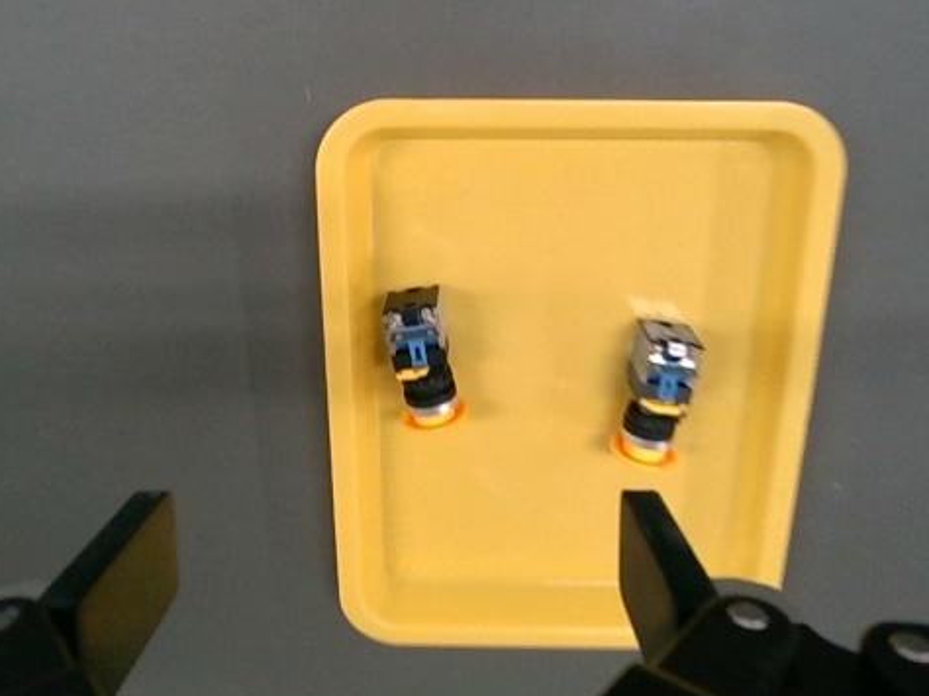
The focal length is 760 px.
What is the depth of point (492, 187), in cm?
41.4
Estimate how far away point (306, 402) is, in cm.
46.0
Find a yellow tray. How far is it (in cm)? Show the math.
Pixel: (565, 218)
Opposite edges: (328, 373), (814, 373)
Apparent size = 814 - 328 = 486 px
Physical size: about 26.6 cm
Depth = focal length * physical size / apparent size = 760 * 26.6 / 486 = 41.6 cm
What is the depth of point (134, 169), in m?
0.421
